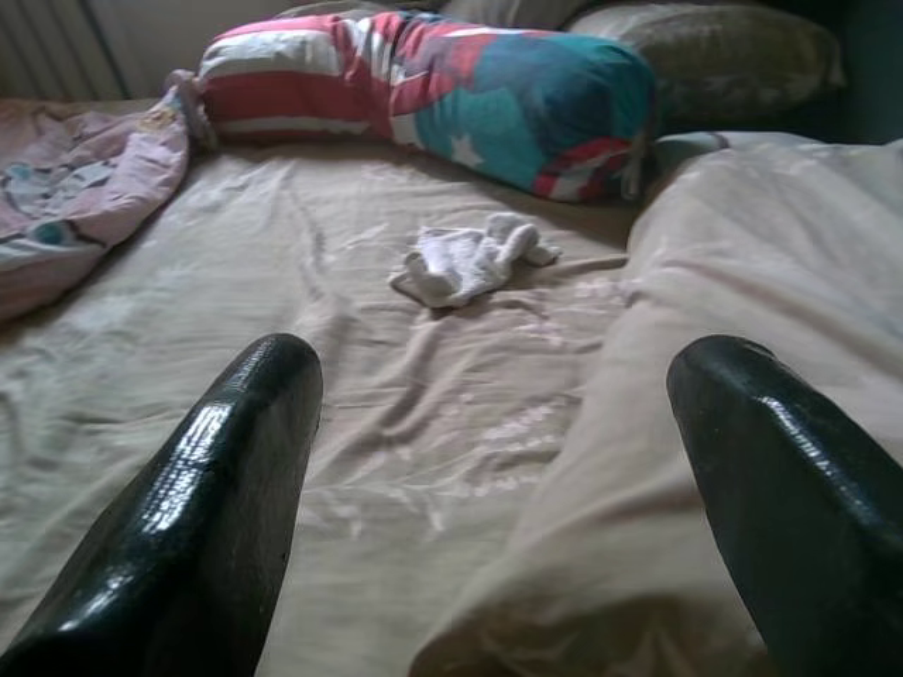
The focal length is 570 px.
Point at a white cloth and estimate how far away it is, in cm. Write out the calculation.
Pixel: (456, 264)
Opposite edges: (397, 289), (532, 224)
Span in the image = √((532 − 397)² + (289 − 224)²) = 150 px
Real span ≈ 17.2 cm
Depth = focal length × real span / span in the image = 570 × 17.2 / 150 = 65.4 cm
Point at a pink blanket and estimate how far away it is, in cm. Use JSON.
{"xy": [82, 175], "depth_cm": 91.8}
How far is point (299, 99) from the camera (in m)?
0.94
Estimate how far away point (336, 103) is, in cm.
92.5
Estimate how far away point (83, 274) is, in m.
0.70
